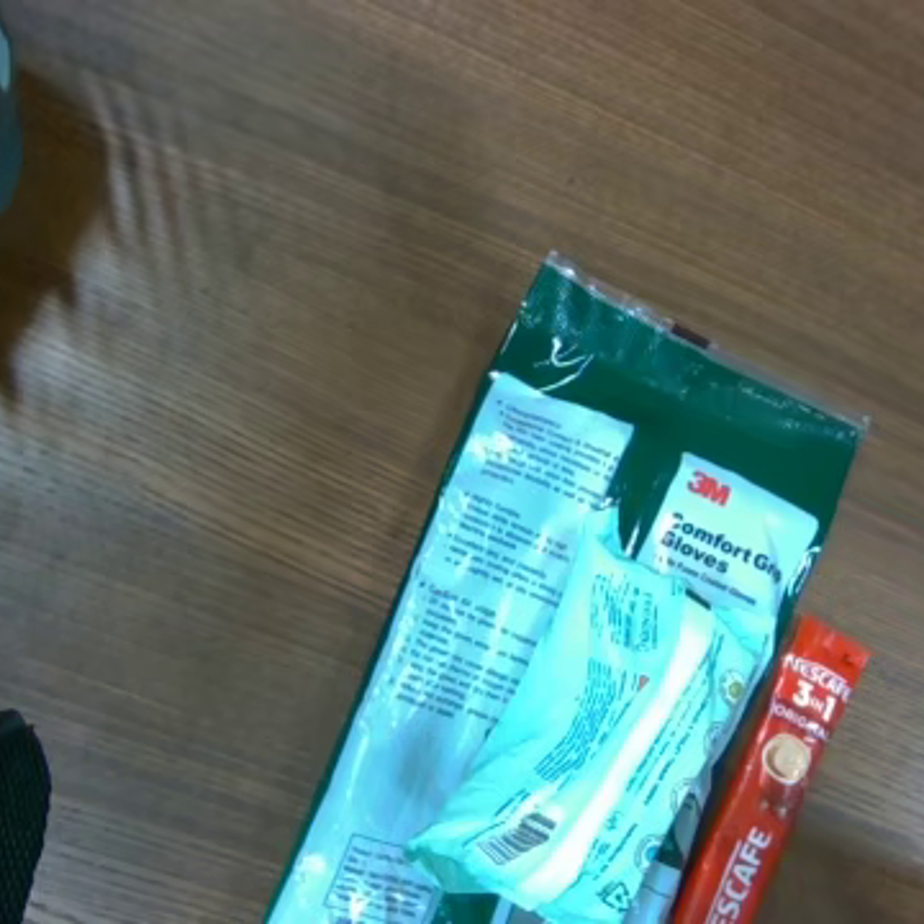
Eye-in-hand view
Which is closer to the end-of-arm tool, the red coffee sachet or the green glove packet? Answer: Among the red coffee sachet and the green glove packet, the end effector's fingertips are closer to the green glove packet.
